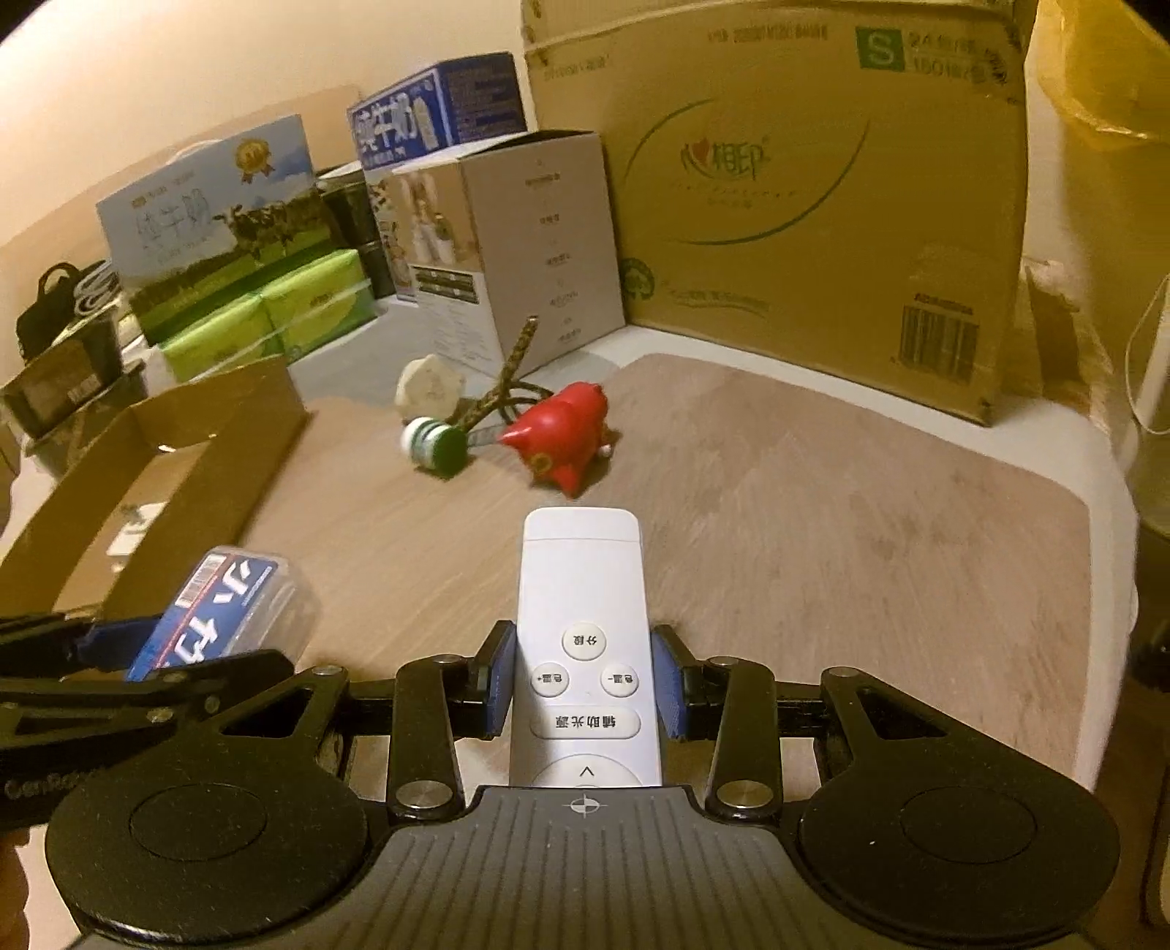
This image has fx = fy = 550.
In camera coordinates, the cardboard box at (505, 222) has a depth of 35.2 centimeters.
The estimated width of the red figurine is 4.3 centimeters.
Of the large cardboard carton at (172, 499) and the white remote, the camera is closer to the white remote.
